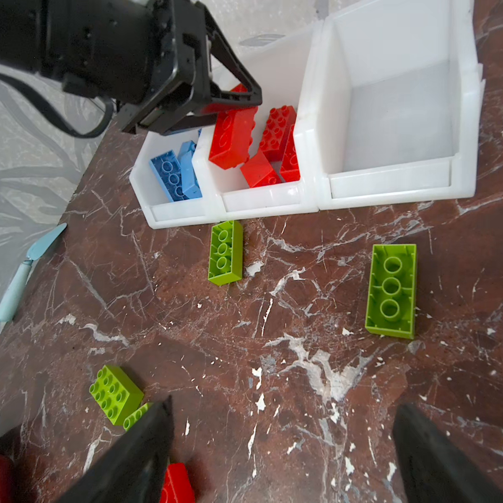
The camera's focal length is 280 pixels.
between the red lego at pixel (x=282, y=116) and the green lego at pixel (x=117, y=395), the one closer to the fingertips is the green lego.
The horizontal direction the green brick at pixel (x=394, y=266) must move in the image to reach the green lego at pixel (x=117, y=395) is left.
toward the red lego at pixel (x=282, y=116), the camera-relative depth direction for the green brick at pixel (x=394, y=266): farther
Toward the green brick at pixel (x=394, y=266), the red lego at pixel (x=282, y=116) must move in the image in this vertical direction: down.
